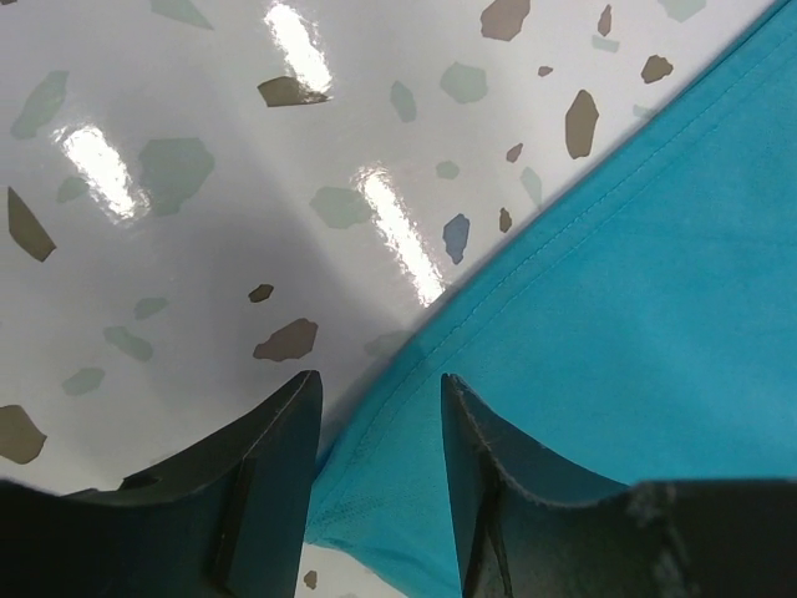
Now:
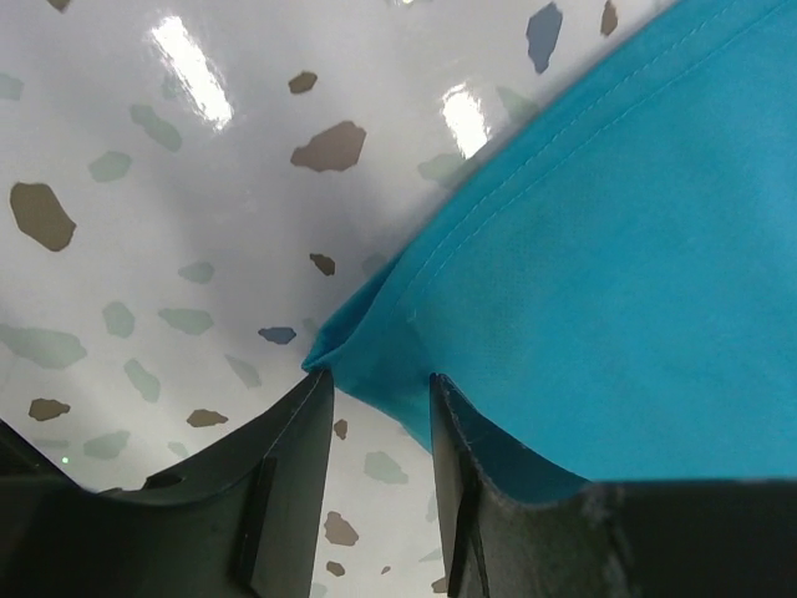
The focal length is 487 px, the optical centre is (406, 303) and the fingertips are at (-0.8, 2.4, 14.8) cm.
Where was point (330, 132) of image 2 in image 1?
[287, 329]
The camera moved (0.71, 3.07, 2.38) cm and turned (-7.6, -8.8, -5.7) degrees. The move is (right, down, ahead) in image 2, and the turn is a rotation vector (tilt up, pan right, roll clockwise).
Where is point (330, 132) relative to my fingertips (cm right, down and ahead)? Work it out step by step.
Match in image 1: (287, 329)
Lens distortion: small
With the camera's turn undone = (287, 329) rotated by (7.6, 8.8, 5.7) degrees = (365, 256)
Shift in y = 256 - 132 = 124 px
Pixels from centre = 256 - 303 = -47 px
Depth = (focal length × move down - pixels from centre × move ahead) / shift = (487 × 3.07 - (-47) × 2.38) / 124 = (1495.09 - (-111.86)) / 124 = 1606.95 / 124 = 13.0 cm
Right of the camera = (x - centre x) × depth / focal length = (330 - 406) × 13.0 / 487 = -2.0 cm
Down from the camera = (y - centre y) × depth / focal length = (132 - 303) × 13.0 / 487 = -4.6 cm
From the fingertips = (right, down, depth) - fingertips = (-2.0, -4.6, 13.0) - (-0.8, 2.4, 14.8) = (-1.2, -7.0, -1.8) cm
Would closing now pinch that exact spot? no
